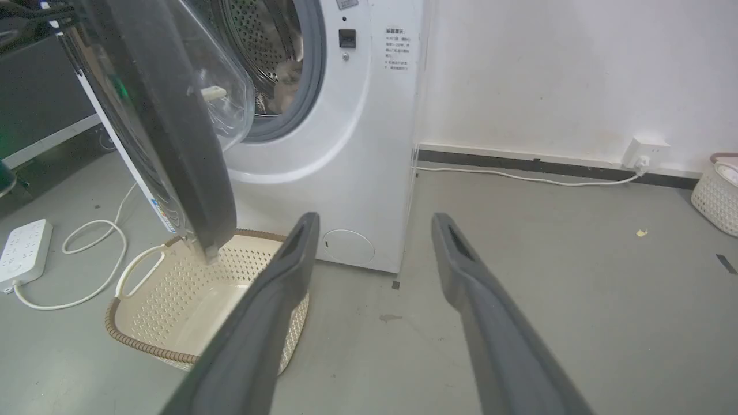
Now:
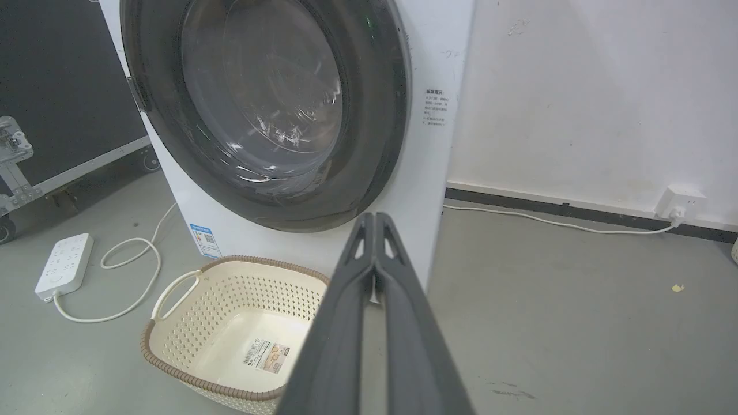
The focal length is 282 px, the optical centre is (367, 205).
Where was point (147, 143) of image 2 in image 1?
[99, 121]
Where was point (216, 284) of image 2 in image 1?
[184, 258]
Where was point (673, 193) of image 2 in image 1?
[638, 143]
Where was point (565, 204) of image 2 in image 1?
[536, 159]
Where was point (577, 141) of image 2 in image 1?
[547, 95]
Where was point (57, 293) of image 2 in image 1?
[18, 283]
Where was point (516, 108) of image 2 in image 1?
[487, 62]
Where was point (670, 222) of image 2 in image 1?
[635, 172]
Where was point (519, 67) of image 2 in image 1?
[488, 17]
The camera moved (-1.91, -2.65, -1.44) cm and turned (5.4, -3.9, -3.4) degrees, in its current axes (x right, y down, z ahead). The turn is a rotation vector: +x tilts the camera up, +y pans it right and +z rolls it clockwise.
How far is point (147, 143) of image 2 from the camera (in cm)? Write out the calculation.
In image 1: (99, 121)
Lens distortion: too large to triangulate
Depth ≈ 117.5 cm
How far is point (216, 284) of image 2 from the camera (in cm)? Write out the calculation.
In image 1: (184, 258)
Lens distortion: small
Corrected for the turn = (184, 258) rotated by (-5.4, 3.9, 3.4) degrees = (203, 273)
Parallax in x = 203 − 216 = -13 px
Pixels from centre = 203 − 367 = -164 px
Depth = (focal length × move right − pixels from centre × move ahead) ÷ parallax = (282 × (-1.91) − (-164) × (-1.44)) ÷ (-13) = (-538.62 − 236.16) ÷ (-13) = -774.78 ÷ (-13) = 59.6 cm
